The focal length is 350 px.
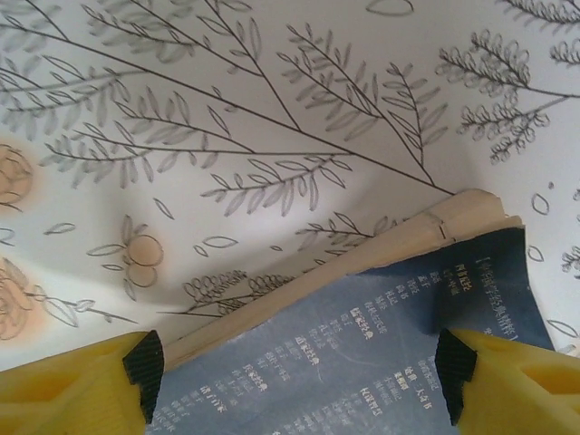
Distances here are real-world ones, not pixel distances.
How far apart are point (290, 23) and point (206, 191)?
0.161ft

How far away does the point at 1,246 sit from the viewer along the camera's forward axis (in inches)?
4.00

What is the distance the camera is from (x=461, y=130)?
0.313ft

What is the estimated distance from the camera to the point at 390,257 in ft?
0.314

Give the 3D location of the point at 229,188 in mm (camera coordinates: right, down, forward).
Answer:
(-18, -8, 98)

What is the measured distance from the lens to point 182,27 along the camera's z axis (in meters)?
0.088

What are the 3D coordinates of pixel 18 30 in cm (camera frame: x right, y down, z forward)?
(-6.9, -4.7, 8.8)

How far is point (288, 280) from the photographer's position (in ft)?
0.347

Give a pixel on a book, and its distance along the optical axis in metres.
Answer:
(362, 344), 0.099 metres

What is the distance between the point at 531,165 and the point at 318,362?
82 millimetres

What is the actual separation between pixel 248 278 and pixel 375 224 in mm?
41

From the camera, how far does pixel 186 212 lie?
0.100m

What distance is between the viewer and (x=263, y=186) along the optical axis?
98 millimetres

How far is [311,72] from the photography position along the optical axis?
9.1cm
